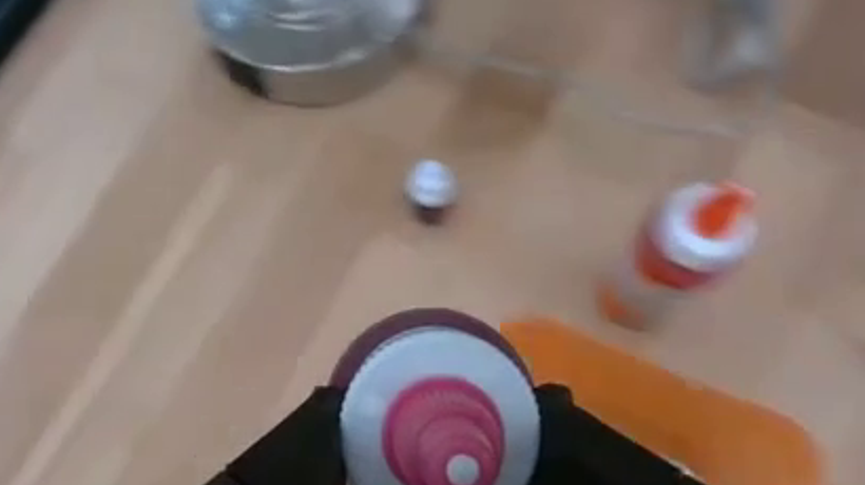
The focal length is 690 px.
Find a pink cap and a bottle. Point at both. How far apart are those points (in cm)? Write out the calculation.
Pink cap: pixel (441, 420), depth ≈ 8.6 cm
Bottle: pixel (695, 241), depth ≈ 23.6 cm
Gap across the image ≈ 11.0 cm
Depth gap = 23.6 - 8.6 = 15.0 cm
Distance = sqrt(gap across the image^2 + depth gap^2) = sqrt(11.0^2 + 15.0^2) = 18.6 cm
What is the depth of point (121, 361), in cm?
34.7
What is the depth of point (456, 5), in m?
0.380
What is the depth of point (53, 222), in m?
0.371
